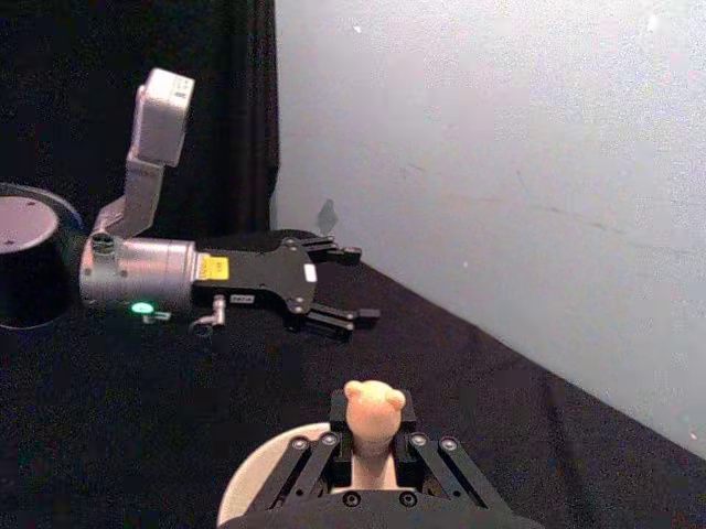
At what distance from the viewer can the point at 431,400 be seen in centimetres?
43.5

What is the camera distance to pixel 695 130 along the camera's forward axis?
1.196ft

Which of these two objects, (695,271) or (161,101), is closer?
(161,101)

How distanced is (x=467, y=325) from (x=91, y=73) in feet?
2.56

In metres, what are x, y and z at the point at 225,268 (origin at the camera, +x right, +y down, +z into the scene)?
(-0.099, 0.003, 0.345)

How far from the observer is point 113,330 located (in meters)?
0.49

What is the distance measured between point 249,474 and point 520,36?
1.634 feet

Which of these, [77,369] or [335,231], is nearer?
[77,369]

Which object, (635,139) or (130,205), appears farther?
(635,139)

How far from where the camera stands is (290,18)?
32.46 inches

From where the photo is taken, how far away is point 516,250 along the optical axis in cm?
52.1

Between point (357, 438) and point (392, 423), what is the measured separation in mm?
13

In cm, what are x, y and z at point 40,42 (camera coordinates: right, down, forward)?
(-52.3, -37.5, 72.6)

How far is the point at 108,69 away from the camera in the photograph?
785 millimetres

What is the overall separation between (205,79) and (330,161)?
0.32 meters

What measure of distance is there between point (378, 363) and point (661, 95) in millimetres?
371

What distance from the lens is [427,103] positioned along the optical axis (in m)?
0.59

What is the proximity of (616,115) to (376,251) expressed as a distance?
404mm

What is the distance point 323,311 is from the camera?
33.9cm

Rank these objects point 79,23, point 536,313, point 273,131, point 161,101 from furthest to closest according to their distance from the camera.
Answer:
point 273,131 → point 79,23 → point 536,313 → point 161,101

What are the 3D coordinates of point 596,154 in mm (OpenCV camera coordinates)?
(246, -110, 431)

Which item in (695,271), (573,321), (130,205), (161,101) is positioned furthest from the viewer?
(573,321)

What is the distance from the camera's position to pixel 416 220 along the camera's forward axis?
64.8cm
